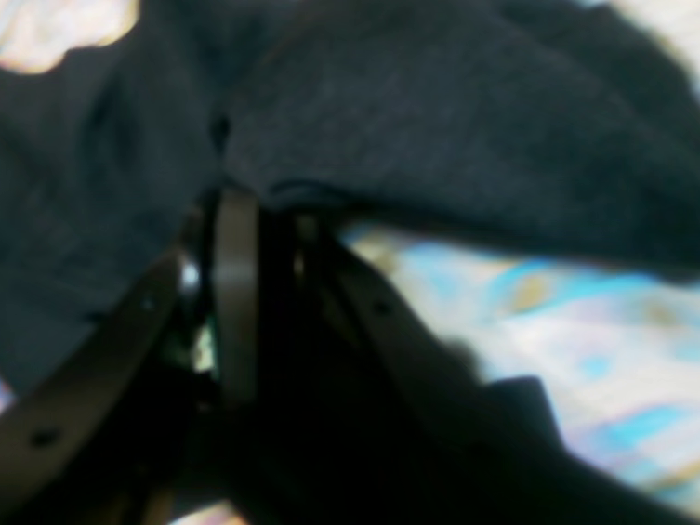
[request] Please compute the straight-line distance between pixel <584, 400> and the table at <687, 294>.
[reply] approx. 0.037m
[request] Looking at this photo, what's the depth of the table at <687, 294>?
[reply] approx. 0.144m
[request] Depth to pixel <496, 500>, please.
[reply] approx. 0.054m
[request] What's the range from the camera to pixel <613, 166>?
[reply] approx. 0.121m
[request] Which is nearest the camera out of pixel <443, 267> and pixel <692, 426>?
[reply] pixel <692, 426>
